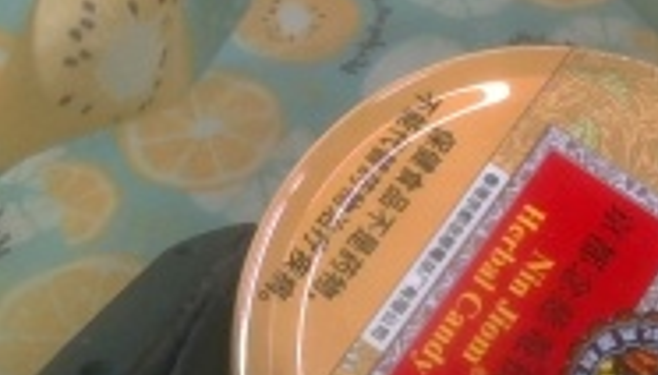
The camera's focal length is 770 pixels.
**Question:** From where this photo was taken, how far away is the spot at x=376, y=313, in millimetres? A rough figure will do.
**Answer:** 72

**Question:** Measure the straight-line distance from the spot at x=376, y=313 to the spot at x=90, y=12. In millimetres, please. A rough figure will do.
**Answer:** 64

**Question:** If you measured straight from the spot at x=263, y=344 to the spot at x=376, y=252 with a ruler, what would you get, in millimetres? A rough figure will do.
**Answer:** 13

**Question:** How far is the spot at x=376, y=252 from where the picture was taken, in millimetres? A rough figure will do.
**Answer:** 74

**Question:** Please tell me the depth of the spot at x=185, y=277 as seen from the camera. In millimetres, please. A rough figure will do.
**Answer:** 82

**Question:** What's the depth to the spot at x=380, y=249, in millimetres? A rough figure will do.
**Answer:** 74

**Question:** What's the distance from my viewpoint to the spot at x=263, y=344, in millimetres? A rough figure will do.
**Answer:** 73

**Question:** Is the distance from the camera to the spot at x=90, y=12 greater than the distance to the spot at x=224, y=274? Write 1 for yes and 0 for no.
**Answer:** 1

